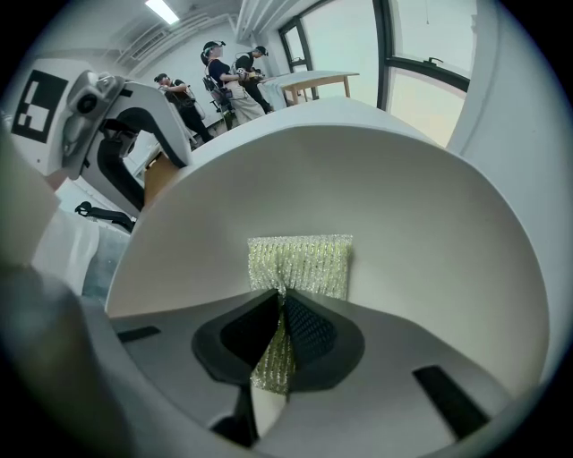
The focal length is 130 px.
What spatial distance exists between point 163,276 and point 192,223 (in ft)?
0.210

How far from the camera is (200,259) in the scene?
11.6cm

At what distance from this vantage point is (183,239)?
106mm

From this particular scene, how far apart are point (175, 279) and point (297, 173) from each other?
0.152 meters

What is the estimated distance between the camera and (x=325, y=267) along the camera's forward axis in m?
0.116

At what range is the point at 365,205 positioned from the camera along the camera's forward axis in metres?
0.102

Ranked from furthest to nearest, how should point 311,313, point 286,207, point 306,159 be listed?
point 286,207, point 306,159, point 311,313

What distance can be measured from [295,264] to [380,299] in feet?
0.273

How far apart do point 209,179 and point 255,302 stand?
0.097 meters

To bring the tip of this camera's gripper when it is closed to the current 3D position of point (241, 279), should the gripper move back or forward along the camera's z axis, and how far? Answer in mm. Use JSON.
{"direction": "forward", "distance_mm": 27}

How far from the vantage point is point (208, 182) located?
97mm

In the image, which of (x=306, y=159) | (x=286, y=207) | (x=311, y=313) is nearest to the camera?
(x=311, y=313)

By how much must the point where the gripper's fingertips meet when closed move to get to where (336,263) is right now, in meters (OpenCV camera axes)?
(0.054, -0.017, 0.009)

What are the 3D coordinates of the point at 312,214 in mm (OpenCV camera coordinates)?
(25, -9, 116)

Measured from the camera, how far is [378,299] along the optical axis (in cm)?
9.5

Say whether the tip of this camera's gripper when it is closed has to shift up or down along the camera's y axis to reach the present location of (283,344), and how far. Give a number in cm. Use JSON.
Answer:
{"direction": "down", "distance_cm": 5.7}

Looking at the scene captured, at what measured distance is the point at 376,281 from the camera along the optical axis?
0.101 m

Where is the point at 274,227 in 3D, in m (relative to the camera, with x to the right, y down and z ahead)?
(-0.009, 0.003, 0.123)

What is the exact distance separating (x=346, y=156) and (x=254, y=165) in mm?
68

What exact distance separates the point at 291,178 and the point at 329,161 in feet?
0.104

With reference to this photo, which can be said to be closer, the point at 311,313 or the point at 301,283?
the point at 311,313

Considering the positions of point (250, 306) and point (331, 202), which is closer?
point (250, 306)

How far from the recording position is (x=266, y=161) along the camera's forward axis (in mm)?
96

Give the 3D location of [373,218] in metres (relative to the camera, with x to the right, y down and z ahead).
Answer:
(0.077, -0.005, 0.103)

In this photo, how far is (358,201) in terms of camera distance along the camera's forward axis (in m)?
0.103

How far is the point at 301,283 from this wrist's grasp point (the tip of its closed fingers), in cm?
2.4

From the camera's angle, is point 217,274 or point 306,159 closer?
point 306,159
